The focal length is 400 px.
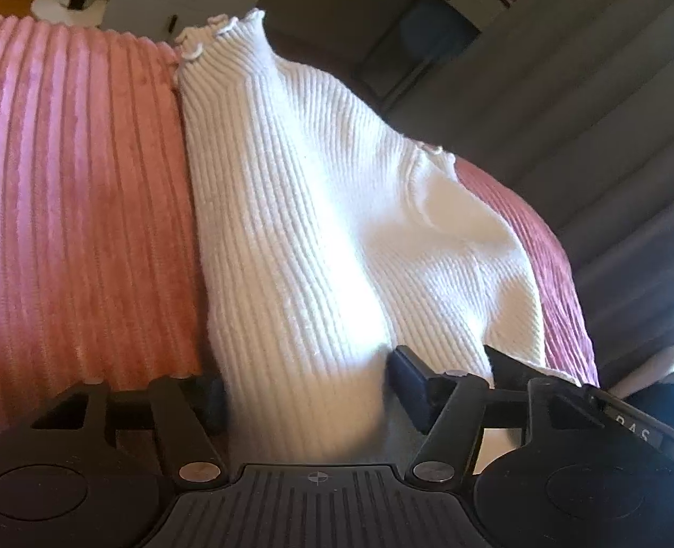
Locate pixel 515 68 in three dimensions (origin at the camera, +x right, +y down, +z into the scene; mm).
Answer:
(596, -667, 1095)

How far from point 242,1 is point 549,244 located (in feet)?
3.199

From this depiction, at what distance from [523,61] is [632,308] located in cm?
83.2

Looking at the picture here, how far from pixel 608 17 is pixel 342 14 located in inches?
40.68

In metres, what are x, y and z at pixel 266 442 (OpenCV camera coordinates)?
(-0.021, 0.052, 0.114)

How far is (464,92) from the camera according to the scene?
125.0 centimetres

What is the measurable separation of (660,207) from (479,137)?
2.088 ft

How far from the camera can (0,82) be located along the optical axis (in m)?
0.127

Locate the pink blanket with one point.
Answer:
[28, 207]

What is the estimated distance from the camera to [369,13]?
1396 mm

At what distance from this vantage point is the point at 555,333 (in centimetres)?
34.4

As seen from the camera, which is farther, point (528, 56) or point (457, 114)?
point (457, 114)

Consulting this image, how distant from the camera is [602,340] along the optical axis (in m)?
0.903

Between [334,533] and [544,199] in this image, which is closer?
[334,533]

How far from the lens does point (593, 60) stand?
88.9 cm

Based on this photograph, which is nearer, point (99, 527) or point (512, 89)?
point (99, 527)

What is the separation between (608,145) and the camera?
2.901 ft

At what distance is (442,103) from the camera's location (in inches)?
51.89
